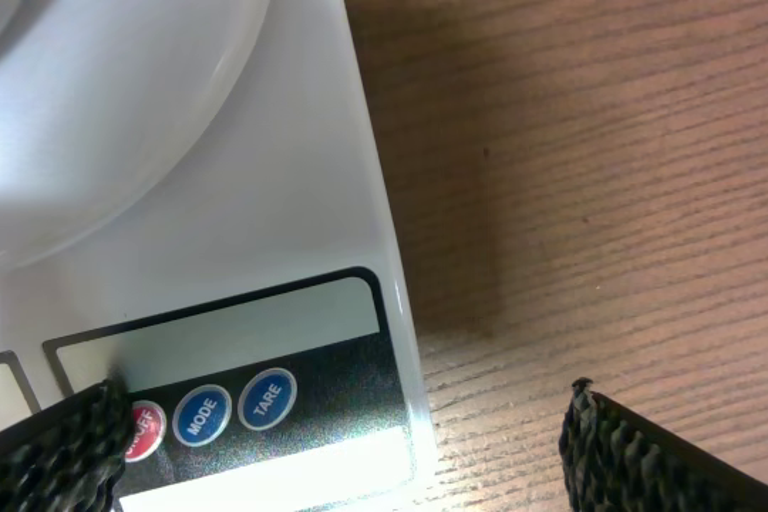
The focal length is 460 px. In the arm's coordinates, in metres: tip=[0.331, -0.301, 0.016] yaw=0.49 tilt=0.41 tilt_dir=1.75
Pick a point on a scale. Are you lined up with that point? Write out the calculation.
Scale: pixel (228, 297)
Spot straight below the gripper: (344, 409)
Error right in the picture ≈ -0.024 m
Error up in the picture ≈ 0.025 m
Picture right, in the arm's axes = (cos(yaw), sin(yaw)) = (cos(0.49), sin(0.49)) = (0.882, 0.471)
Picture up, in the arm's axes = (-sin(yaw), cos(yaw)) = (-0.471, 0.882)
Move = error right × picture right + error up × picture up = -0.024 × (0.882, 0.471) + 0.025 × (-0.471, 0.882) = (-0.033, 0.011) m
Target = tip + move = (0.331, -0.301) + (-0.033, 0.011) = (0.298, -0.290) m
Length of the move = √((-0.033)² + 0.011²) = 0.035 m
Lined up (within 0.02 m)? 0.035 ≥ 0.02, so no
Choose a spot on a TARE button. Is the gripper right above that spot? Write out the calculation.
TARE button: pixel (269, 393)
Spot straight below the gripper: (344, 409)
Error right in the picture ≈ -0.016 m
Error up in the picture ≈ 0.005 m
Picture right, in the arm's axes = (cos(yaw), sin(yaw)) = (cos(0.49), sin(0.49)) = (0.882, 0.471)
Picture up, in the arm's axes = (-sin(yaw), cos(yaw)) = (-0.471, 0.882)
Move = error right × picture right + error up × picture up = -0.016 × (0.882, 0.471) + 0.005 × (-0.471, 0.882) = (-0.016, -0.003) m
Target = tip + move = (0.331, -0.301) + (-0.016, -0.003) = (0.315, -0.304) m
Length of the move = √((-0.016)² + (-0.003)²) = 0.016 m
Lined up (within 0.02 m)? 0.016 < 0.02, so yes
